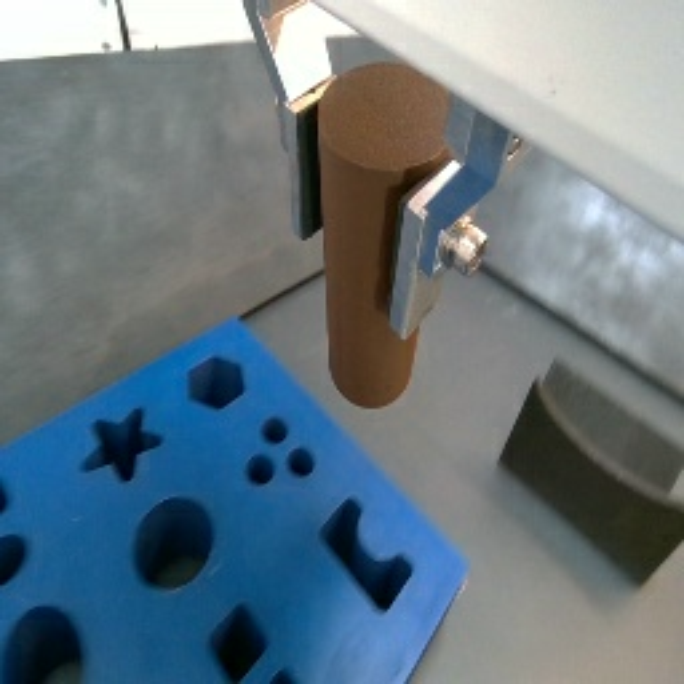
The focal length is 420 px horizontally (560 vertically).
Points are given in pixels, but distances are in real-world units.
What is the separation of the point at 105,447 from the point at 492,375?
1.180 ft

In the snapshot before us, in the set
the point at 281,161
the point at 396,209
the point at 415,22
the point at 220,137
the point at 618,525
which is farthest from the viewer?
the point at 281,161

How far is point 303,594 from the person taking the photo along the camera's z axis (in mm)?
223

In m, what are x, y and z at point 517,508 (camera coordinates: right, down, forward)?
(0.150, 0.101, 0.341)

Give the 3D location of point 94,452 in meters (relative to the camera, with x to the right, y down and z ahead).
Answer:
(-0.149, 0.050, 0.258)

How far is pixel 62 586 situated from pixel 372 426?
240mm

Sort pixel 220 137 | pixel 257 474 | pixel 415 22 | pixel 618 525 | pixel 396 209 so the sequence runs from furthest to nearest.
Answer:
pixel 220 137 → pixel 618 525 → pixel 257 474 → pixel 396 209 → pixel 415 22

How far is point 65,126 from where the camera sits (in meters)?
0.337

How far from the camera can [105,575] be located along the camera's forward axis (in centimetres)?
21.4

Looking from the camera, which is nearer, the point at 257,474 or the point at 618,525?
the point at 257,474

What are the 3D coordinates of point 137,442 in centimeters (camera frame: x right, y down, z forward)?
(-13.8, 5.1, 29.2)

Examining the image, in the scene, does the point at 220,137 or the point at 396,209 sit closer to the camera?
the point at 396,209

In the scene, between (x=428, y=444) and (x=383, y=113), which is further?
(x=428, y=444)

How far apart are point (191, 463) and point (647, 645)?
0.324m

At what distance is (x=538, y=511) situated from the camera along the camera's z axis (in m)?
0.342

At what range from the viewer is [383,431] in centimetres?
37.1

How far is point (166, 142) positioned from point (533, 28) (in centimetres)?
39.4

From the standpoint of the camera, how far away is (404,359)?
0.590 feet

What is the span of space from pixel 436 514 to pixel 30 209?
1.178 feet

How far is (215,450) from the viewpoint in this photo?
271 millimetres

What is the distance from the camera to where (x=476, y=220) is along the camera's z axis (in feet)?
1.910

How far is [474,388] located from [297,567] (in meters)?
0.257

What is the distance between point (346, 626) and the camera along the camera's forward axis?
217mm
